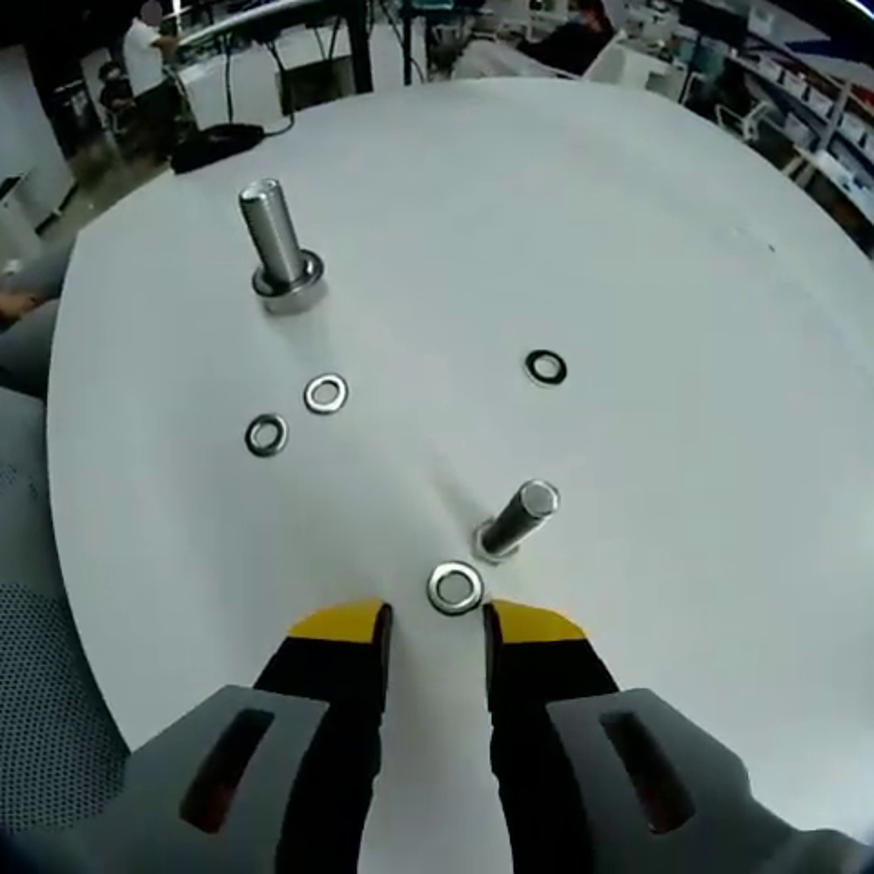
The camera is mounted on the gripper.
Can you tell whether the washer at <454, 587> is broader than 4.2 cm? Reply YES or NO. NO
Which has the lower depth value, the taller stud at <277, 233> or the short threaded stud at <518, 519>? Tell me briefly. I'd say the short threaded stud.
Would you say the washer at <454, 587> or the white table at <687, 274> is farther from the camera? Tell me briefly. That would be the white table.
